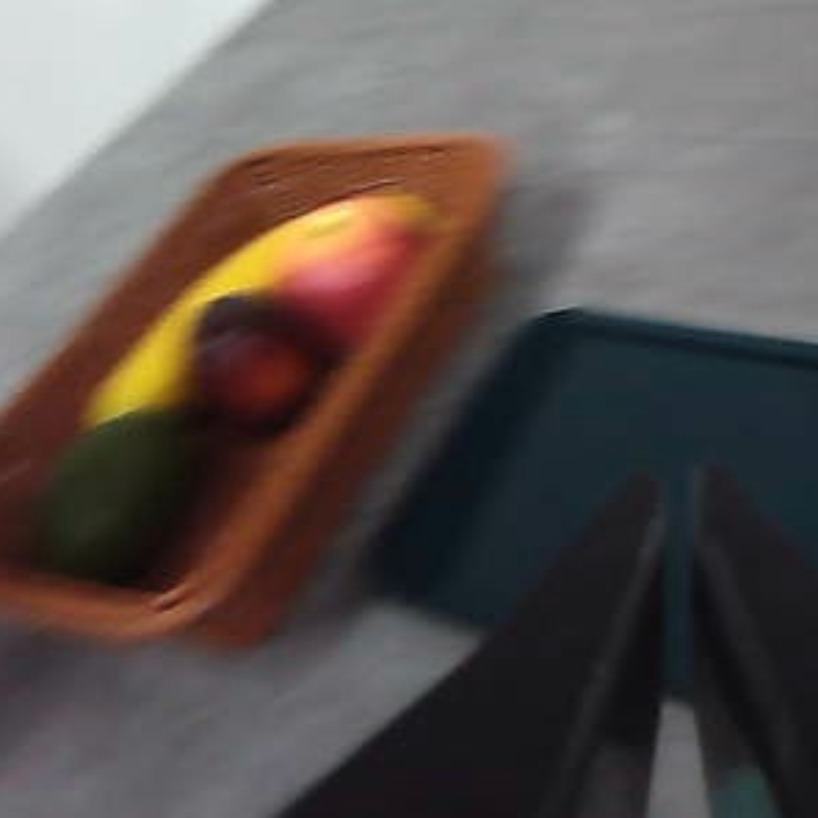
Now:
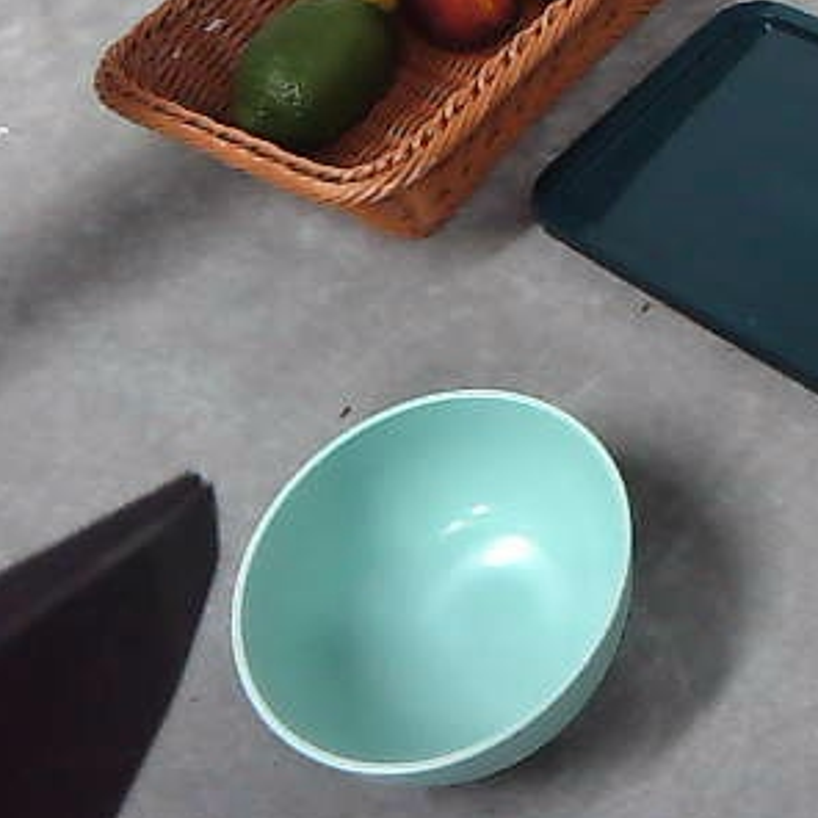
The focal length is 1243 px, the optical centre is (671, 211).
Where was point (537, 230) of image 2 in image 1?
[381, 604]
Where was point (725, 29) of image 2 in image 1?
[531, 345]
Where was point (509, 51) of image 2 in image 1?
[313, 425]
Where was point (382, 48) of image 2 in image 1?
[184, 454]
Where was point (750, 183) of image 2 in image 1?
[584, 496]
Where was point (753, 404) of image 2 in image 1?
hidden
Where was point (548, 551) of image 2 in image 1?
out of view
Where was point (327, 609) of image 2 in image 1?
out of view
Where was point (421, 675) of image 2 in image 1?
out of view
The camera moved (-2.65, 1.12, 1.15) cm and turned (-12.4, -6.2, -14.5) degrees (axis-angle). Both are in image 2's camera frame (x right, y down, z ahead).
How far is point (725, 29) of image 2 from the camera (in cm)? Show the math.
Match in image 1: (531, 345)
Lens distortion: small
Without the rotation = (531, 345) rotated by (12.4, 6.2, 14.5) degrees = (670, 55)
Shift in x = 670 - 725 = -55 px
Pixels from centre = 670 - 671 = -1 px
Depth = (focal length * move right - pixels from centre * move ahead) / shift = (1243 * (-2.65) - (-1) * 1.15) / (-55) = (-3293.95 - (-1.15)) / (-55) = -3292.8 / (-55) = 59.9 cm
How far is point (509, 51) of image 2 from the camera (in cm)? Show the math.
Match in image 1: (313, 425)
Lens distortion: small
Without the rotation = (313, 425) rotated by (12.4, 6.2, 14.5) degrees = (449, 78)
Shift in x = 449 - 509 = -60 px
Pixels from centre = 449 - 671 = -222 px
Depth = (focal length * move right - pixels from centre * move ahead) / shift = (1243 * (-2.65) - (-222) * 1.15) / (-60) = (-3293.95 - (-255.3)) / (-60) = -3038.65 / (-60) = 50.6 cm
